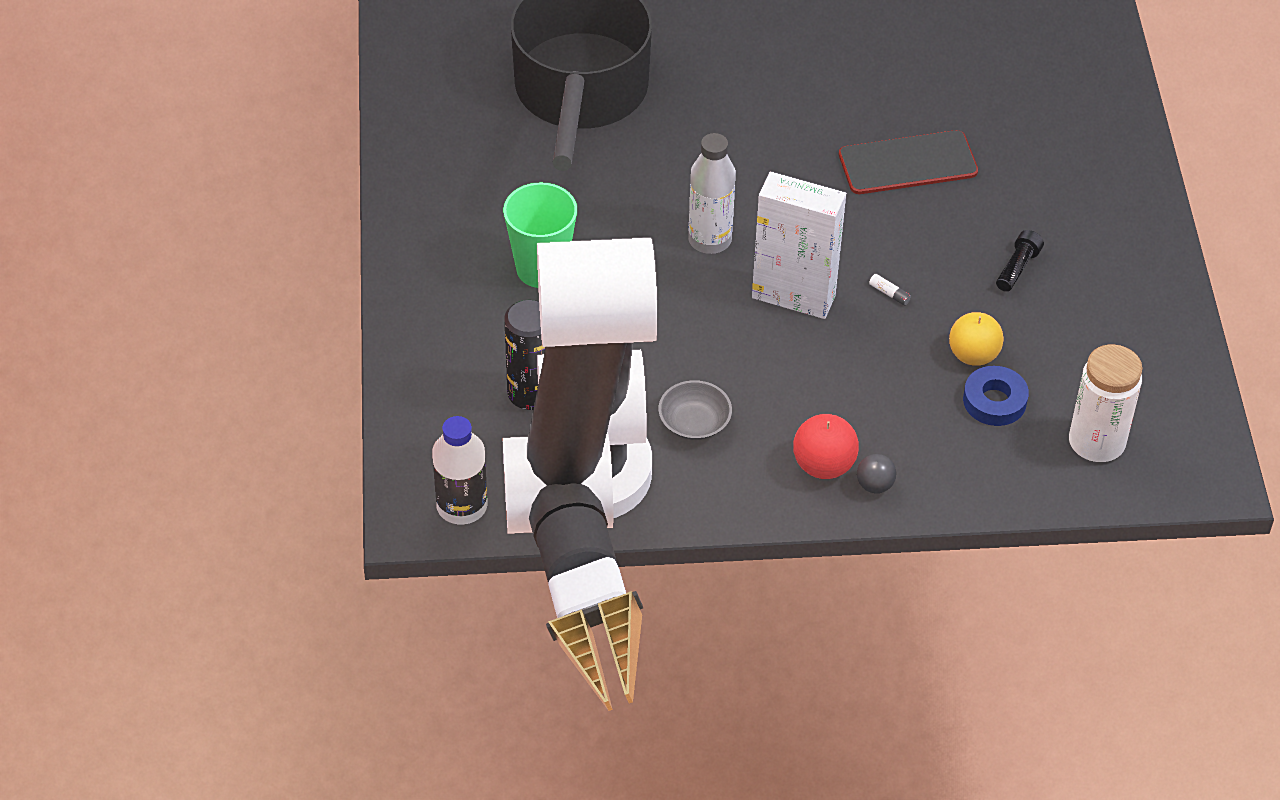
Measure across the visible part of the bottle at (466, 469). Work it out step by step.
Real size ≈ 5.4 cm
Edge pixels: (434, 471), (485, 468)
Apparent size = √((485 − 434)² + (471 − 468)²) = 51 px
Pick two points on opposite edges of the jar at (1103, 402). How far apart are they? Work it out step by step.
Real size ≈ 6.1 cm
Edge pixels: (1077, 396), (1134, 410)
Apparent size = √((1134 − 1077)² + (410 − 396)²) = 59 px
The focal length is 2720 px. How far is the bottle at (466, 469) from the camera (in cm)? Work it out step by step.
Depth = focal length × real size ÷ apparent size = 2720 × 5.4 ÷ 51 = 288.0 cm
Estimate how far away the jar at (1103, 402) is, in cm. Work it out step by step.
Depth = focal length × real size ÷ apparent size = 2720 × 6.1 ÷ 59 = 281.2 cm
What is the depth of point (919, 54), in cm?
337.9
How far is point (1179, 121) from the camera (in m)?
4.46
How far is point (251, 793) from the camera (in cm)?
365.3
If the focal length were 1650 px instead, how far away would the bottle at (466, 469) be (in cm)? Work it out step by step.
Depth = focal length × real size ÷ apparent size = 1650 × 5.4 ÷ 51 = 174.7 cm
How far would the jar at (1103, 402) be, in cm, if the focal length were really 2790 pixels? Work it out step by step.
Depth = focal length × real size ÷ apparent size = 2790 × 6.1 ÷ 59 = 288.5 cm
